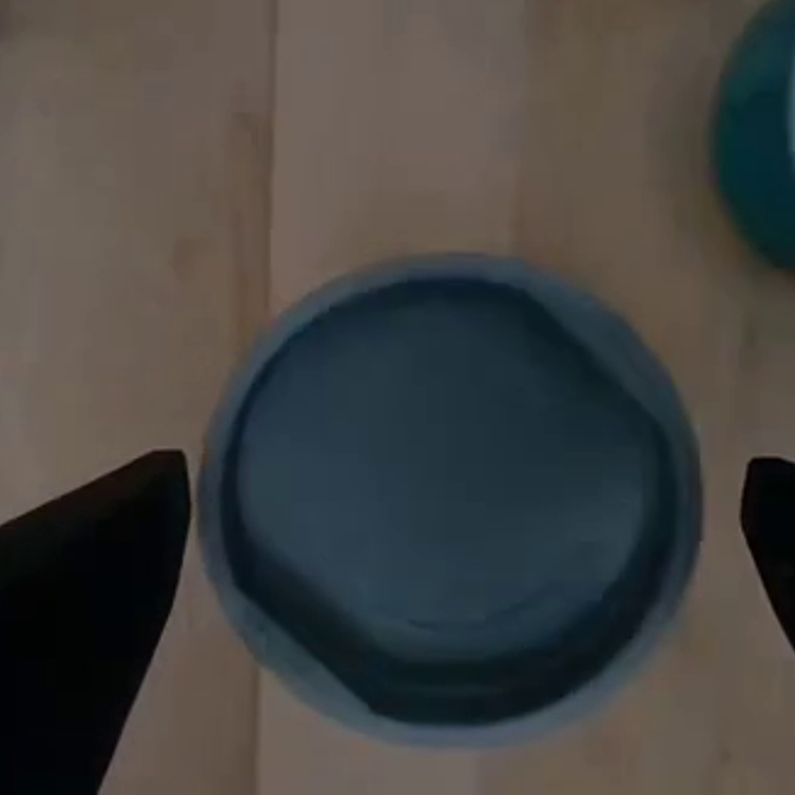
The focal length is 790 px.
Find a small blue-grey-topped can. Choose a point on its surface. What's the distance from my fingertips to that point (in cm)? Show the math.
Where the fingertips would meet: pixel (485, 501), depth ≈ 11.0 cm
Small blue-grey-topped can: pixel (452, 464), depth ≈ 11.0 cm
Forward = object depth − fingertip depth = 11.0 − 11.0 = 0.0 cm
Right of the fingertips ≈ -0.5 cm
Down from the fingertips ≈ -0.5 cm
Distance = √(forward² + right² + down²) = √(0.0² + (-0.5)² + (-0.5)²) = 0.7 cm
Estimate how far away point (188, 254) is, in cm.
15.5
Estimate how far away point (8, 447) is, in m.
0.161
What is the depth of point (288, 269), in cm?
15.5
